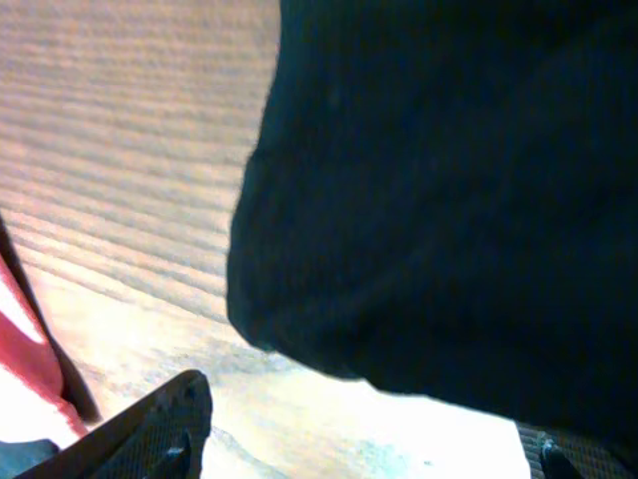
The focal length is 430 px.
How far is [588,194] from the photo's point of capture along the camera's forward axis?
0.277 ft

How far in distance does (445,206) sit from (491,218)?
0.034 feet

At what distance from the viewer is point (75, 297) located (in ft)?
0.548

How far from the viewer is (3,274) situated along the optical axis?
6.76 inches

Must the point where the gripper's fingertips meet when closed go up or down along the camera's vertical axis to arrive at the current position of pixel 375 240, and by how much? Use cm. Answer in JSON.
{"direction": "up", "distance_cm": 3.4}

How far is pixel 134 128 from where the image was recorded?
0.128m

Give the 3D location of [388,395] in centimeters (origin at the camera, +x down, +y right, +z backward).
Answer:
(4.5, 2.0, -12.4)

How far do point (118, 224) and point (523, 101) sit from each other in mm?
123

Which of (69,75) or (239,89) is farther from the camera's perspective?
(69,75)

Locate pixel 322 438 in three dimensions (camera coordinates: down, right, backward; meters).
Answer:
(0.065, 0.001, -0.141)

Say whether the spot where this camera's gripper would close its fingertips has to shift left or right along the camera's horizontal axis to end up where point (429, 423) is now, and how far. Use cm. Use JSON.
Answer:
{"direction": "right", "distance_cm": 2.3}

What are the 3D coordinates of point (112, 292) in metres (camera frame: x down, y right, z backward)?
(0.018, -0.071, -0.157)

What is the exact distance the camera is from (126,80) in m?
0.124

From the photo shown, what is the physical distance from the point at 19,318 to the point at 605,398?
7.87 inches

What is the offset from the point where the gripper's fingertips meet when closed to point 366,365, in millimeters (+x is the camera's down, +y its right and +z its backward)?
(0, 4, -22)

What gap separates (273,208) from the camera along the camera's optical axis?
116 millimetres

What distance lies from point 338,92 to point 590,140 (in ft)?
0.181

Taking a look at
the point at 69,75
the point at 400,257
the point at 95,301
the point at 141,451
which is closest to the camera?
the point at 141,451

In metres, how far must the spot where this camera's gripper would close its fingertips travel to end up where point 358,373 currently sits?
0.028

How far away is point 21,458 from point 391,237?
0.215 metres

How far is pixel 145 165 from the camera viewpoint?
0.132m

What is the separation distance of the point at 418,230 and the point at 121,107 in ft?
0.297

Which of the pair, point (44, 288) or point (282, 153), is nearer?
point (282, 153)

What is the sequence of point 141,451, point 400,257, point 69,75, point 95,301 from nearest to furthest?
point 141,451 < point 400,257 < point 69,75 < point 95,301

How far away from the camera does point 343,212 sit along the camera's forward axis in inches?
4.23

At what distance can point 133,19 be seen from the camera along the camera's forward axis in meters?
0.116

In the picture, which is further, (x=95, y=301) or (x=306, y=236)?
(x=95, y=301)
